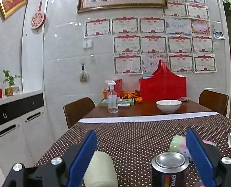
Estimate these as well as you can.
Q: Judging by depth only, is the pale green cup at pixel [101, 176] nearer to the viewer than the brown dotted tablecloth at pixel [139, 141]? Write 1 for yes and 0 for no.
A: 1
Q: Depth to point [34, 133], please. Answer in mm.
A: about 1322 mm
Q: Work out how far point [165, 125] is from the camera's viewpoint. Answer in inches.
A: about 26.1 in
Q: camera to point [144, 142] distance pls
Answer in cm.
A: about 52.4 cm
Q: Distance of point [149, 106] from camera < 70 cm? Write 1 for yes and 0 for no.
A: 0
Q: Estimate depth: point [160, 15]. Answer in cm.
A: about 134.1 cm
